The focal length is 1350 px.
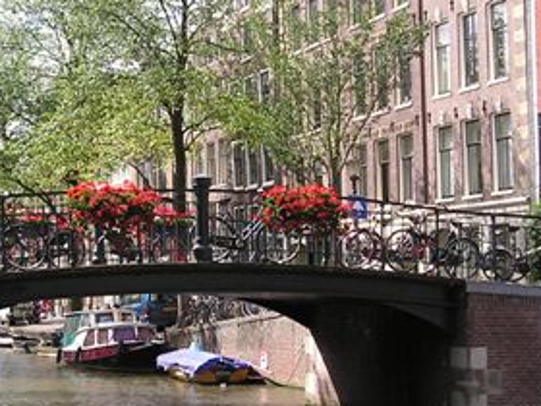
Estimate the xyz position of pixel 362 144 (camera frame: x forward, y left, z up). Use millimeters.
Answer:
(40810, -2751, 1767)

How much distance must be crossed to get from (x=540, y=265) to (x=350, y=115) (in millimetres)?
11546

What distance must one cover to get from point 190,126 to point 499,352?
14.3 meters

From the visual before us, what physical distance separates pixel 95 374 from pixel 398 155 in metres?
11.4

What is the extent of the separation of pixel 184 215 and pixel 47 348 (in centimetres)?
3195

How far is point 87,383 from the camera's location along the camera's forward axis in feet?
122

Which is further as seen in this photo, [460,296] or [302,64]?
[302,64]

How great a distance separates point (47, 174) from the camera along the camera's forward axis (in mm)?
40960

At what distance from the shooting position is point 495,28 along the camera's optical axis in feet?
115

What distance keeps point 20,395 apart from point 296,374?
22.9ft

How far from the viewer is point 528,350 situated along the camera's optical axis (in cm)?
2359

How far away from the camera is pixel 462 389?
77.5 ft

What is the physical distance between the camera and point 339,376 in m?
28.7

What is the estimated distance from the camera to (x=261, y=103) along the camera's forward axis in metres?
36.0

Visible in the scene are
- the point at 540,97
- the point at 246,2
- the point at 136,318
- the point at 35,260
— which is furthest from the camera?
the point at 136,318

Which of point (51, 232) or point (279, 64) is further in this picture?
point (279, 64)

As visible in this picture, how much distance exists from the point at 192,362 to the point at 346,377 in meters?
9.08

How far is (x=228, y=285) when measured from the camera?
2253 centimetres

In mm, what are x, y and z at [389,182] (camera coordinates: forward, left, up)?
(39964, -3489, 594)

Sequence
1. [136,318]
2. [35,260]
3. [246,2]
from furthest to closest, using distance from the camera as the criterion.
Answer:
[136,318], [246,2], [35,260]

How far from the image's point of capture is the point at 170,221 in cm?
2257

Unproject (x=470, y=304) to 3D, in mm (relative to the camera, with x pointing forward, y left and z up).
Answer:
(23494, -3454, -1755)

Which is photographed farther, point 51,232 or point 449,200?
point 449,200
